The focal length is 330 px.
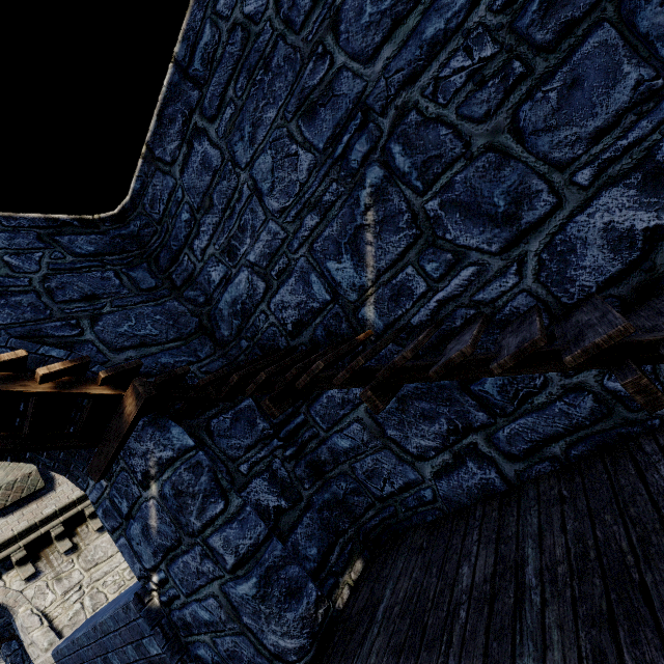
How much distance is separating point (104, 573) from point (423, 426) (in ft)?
44.9

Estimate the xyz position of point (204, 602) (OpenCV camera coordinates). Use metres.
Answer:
(-1.32, 2.80, 3.44)

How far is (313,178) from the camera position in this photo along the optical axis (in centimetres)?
340

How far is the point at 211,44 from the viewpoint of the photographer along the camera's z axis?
11.8 feet

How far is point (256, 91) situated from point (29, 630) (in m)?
14.9

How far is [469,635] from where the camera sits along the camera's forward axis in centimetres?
217

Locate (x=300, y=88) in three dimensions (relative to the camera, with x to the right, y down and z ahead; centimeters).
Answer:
(-31, -237, 323)

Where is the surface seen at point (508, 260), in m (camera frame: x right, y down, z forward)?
(1.45, -0.58, 2.73)

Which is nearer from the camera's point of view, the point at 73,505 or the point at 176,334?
the point at 176,334

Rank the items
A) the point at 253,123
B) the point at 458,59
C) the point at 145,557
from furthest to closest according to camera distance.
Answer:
the point at 145,557, the point at 253,123, the point at 458,59

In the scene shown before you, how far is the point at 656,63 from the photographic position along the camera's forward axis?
6.79 ft

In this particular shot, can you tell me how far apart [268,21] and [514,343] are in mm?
3733

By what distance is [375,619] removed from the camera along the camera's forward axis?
9.75ft

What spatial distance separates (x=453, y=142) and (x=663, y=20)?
4.19 feet

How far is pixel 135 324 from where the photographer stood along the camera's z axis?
4.14 meters

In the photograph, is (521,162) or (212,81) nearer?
(521,162)

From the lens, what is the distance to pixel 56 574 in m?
10.6

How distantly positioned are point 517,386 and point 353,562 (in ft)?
9.23

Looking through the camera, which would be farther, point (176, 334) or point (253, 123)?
point (176, 334)

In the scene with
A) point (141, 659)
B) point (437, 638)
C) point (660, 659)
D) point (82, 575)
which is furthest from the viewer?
point (82, 575)

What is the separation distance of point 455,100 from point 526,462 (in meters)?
3.17

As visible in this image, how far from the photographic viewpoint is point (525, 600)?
82.5 inches

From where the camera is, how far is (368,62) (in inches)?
113
